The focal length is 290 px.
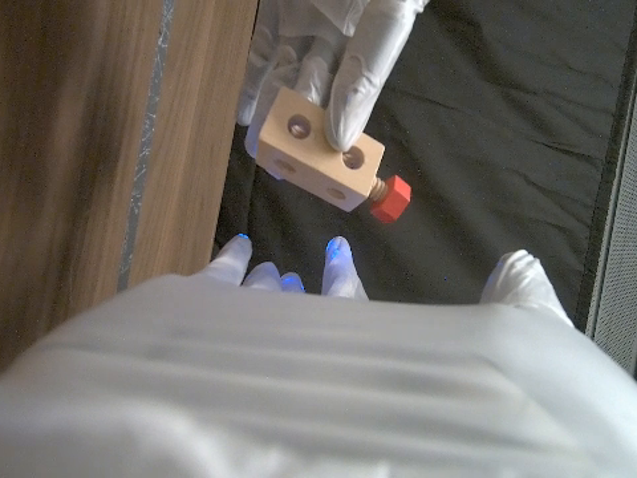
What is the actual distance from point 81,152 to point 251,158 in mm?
346

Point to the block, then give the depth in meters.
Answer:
(312, 150), 0.148 meters

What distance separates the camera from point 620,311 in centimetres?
107.4

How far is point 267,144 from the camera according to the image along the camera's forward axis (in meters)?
0.145

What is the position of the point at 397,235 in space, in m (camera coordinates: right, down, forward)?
(0.164, -0.006, 0.596)

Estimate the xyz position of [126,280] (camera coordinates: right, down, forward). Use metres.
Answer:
(-0.201, 0.041, 0.325)

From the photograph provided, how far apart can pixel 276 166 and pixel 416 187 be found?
19.68 inches

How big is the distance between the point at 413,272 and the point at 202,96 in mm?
464

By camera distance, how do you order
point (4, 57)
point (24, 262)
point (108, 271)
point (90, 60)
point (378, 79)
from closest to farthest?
point (378, 79), point (4, 57), point (24, 262), point (90, 60), point (108, 271)

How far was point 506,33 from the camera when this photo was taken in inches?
24.19

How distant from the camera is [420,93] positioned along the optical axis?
0.607 meters

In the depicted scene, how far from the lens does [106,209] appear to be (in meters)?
0.278

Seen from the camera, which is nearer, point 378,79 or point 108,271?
point 378,79

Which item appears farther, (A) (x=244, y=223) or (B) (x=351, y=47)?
(A) (x=244, y=223)

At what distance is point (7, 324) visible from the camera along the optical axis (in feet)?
0.677

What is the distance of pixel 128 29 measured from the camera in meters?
0.266

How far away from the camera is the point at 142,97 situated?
0.298 m

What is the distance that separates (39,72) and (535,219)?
767 millimetres

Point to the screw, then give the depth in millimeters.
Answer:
[389, 199], 163 millimeters
